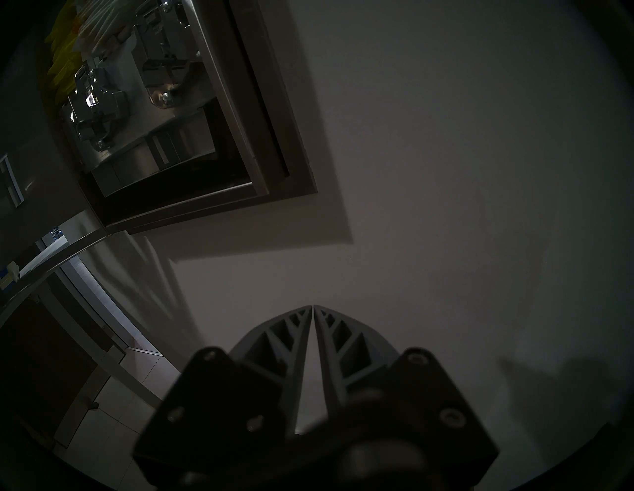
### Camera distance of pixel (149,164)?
24.5 cm

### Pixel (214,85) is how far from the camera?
17.1 cm

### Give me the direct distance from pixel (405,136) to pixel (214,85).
16.5 cm

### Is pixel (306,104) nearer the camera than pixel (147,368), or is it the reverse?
pixel (306,104)

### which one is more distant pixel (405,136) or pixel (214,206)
pixel (214,206)

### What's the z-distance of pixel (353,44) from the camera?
17.8 cm

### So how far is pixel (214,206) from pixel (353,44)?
19.5 cm

